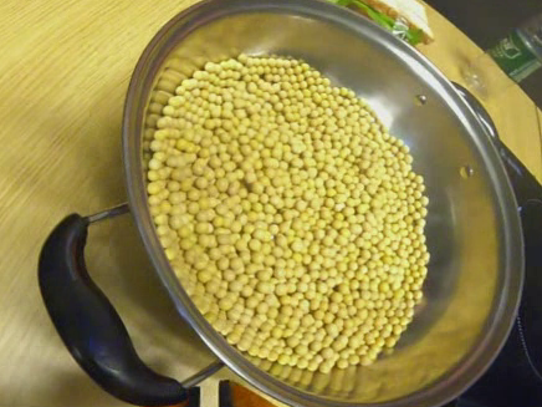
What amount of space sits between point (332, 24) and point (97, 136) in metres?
0.175

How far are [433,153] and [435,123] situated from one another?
0.026 metres

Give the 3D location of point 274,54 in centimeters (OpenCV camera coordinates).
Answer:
(0.5, -11.5, 25.5)

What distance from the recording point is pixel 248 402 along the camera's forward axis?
4.57 inches

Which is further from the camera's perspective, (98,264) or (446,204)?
(446,204)

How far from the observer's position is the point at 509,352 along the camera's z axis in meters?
0.259

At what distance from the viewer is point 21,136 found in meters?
0.172

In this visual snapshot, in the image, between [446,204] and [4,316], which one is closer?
[4,316]

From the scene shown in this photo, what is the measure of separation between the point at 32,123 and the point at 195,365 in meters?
0.165

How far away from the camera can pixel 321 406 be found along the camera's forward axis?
128 millimetres

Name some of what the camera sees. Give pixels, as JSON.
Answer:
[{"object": "induction cooktop", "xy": [532, 335]}]

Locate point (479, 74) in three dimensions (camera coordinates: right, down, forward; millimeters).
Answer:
(242, -163, 387)

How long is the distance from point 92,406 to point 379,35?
12.09 inches

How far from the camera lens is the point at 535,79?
526mm

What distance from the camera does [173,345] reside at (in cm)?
17.8

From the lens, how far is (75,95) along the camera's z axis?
0.193 m

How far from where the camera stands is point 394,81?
10.88 inches

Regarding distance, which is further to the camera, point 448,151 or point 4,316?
point 448,151
